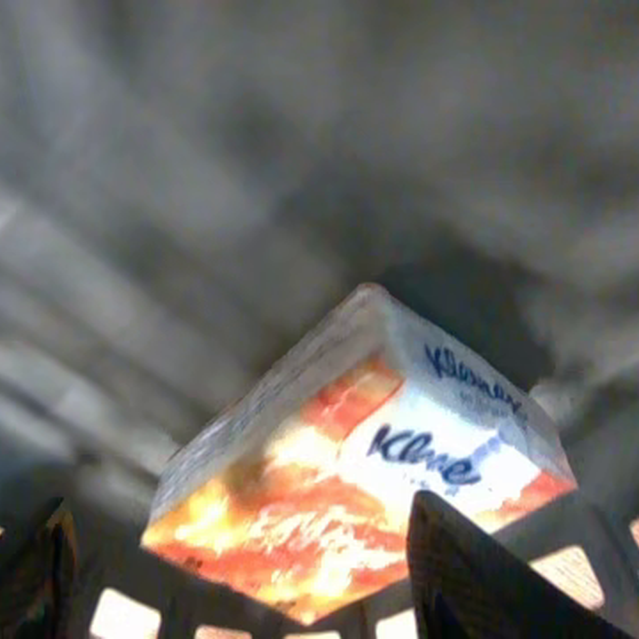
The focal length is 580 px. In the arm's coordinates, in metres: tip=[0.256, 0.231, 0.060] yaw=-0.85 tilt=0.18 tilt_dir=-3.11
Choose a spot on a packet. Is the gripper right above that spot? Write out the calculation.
Packet: at (382, 418)
Going straight down, the gripper lands at: (249, 453)
Offset right in the image: about 0.022 m
Offset up in the image: about 0.015 m
Image right, in the arm's axes = (cos(yaw), sin(yaw)) = (cos(-0.85), sin(-0.85)) = (0.660, -0.751)
Image up, in the arm's axes = (-sin(yaw), cos(yaw)) = (0.751, 0.660)
Move = offset right * image right + offset up * image up = 0.022 * (0.660, -0.751) + 0.015 * (0.751, 0.660) = (0.026, -0.007) m
Goal = tip + move = (0.256, 0.231) + (0.026, -0.007) = (0.282, 0.224) m
Distance to move = sqrt(0.026^2 + (-0.007)^2) = 0.027 m
Lined up (within 0.02 m)? 0.027 >= 0.02, so no
